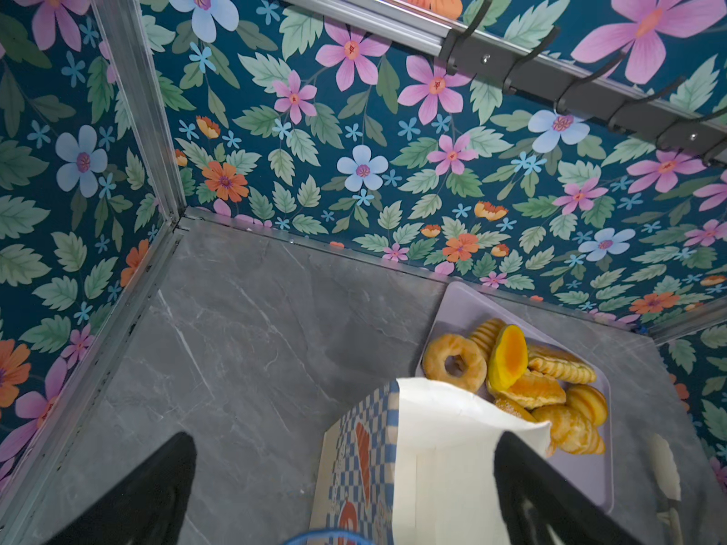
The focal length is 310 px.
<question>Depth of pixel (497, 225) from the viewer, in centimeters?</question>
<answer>61.8 cm</answer>
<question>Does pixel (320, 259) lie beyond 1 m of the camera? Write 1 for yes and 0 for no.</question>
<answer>0</answer>
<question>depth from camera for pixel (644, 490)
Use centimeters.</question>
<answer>57.6 cm</answer>
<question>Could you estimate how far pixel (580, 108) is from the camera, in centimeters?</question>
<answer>39.7 cm</answer>
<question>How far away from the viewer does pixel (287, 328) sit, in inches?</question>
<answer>21.1 in</answer>
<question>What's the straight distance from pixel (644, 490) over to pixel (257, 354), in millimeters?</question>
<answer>730 mm</answer>
